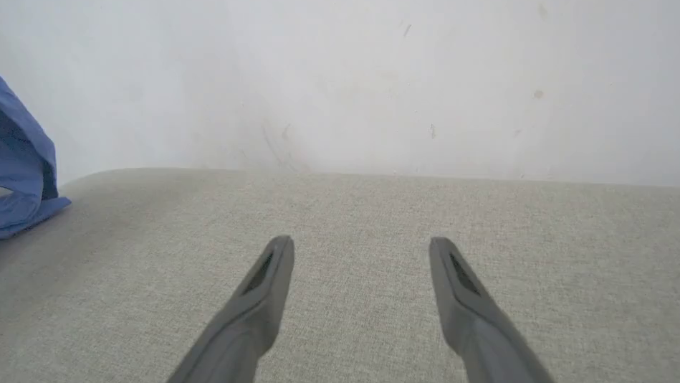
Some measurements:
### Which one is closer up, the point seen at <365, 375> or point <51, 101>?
point seen at <365, 375>

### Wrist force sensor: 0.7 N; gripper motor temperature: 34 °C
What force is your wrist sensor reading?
0.7 N

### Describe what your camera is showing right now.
My two grey gripper fingers are spread apart over a wide, greyish-beige surface that looks like woven fabric. Behind it is a pale wall, and a piece of blue material is partly in view at the left edge.

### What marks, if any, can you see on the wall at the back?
It has a few small, faint dark smudges and scuffs scattered across it.

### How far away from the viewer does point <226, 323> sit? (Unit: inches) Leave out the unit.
3.1

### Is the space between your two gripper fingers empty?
Yes, it's empty.

